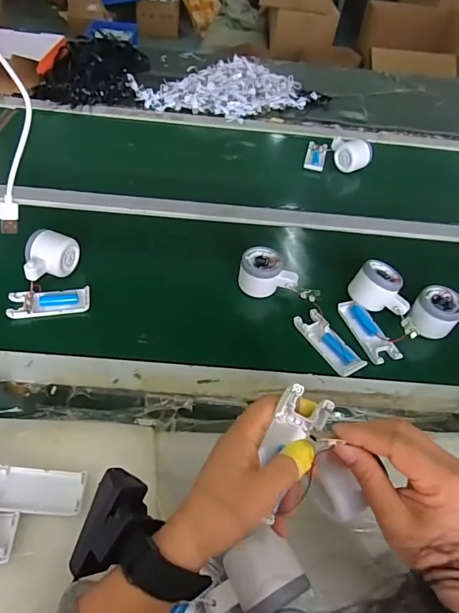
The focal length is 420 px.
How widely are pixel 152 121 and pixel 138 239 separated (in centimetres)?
42.5

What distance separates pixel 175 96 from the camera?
977 mm

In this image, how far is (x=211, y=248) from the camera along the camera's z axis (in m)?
0.666

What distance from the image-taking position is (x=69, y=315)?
0.557 m

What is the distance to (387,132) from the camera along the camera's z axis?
3.266ft

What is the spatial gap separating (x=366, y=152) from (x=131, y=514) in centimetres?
78.9

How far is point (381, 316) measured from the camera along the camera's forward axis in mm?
603

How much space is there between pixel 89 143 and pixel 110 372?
545 mm

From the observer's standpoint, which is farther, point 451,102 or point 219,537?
point 451,102

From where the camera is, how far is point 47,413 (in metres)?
0.457

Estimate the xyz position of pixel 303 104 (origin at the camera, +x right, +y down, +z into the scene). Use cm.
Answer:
(18.5, -50.8, 105.4)

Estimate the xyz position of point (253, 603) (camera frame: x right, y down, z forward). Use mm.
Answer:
(19, 242, 345)

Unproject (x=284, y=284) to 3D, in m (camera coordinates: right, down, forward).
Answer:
(0.079, -0.032, 0.605)

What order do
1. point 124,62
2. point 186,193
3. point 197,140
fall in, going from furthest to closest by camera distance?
point 124,62 → point 197,140 → point 186,193

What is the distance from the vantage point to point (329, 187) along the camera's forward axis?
0.911 metres

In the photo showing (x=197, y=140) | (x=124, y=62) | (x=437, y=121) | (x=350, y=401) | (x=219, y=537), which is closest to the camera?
(x=219, y=537)

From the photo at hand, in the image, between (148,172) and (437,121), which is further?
(437,121)

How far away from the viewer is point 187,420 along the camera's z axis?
47.0 centimetres

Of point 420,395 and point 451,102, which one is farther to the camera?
point 451,102

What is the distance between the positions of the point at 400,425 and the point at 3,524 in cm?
34.4

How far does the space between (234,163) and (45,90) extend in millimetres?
477

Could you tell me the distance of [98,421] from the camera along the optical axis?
0.454 meters

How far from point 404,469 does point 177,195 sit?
0.645m
